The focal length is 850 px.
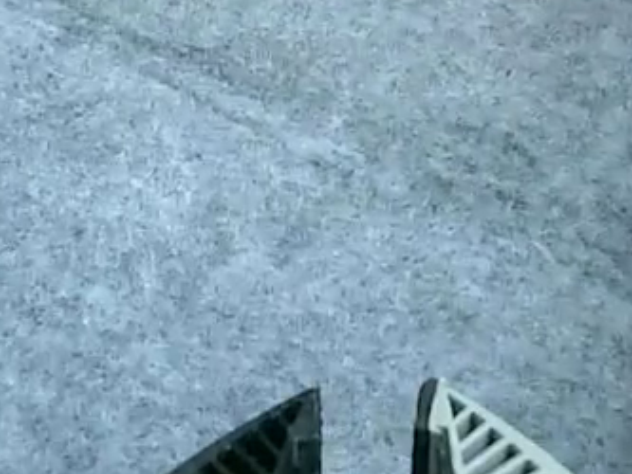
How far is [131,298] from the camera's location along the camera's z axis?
0.517 ft

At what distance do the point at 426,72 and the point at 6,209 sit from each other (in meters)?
0.085

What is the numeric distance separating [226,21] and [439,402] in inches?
3.65

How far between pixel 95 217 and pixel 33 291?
1.8cm

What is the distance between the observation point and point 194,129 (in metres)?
0.169

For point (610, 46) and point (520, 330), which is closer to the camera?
point (520, 330)

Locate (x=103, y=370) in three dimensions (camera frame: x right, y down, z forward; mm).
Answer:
(-38, 24, 153)

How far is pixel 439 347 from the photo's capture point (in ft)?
0.509

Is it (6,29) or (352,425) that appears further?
(6,29)

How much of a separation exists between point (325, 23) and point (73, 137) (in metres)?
0.055

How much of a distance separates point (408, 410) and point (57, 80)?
0.305 ft

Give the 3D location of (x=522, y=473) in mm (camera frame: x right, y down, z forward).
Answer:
(27, 31, 109)

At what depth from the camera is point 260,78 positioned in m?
0.173

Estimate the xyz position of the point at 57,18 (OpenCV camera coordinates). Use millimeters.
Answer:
(-51, -43, 177)

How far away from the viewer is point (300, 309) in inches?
6.19

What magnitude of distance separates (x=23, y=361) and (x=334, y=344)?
0.055 m

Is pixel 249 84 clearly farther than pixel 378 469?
Yes

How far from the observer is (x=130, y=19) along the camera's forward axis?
0.580ft

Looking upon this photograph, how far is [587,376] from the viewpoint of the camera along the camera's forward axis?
154 millimetres

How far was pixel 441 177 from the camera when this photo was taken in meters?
0.168

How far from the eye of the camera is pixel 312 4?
7.05 inches
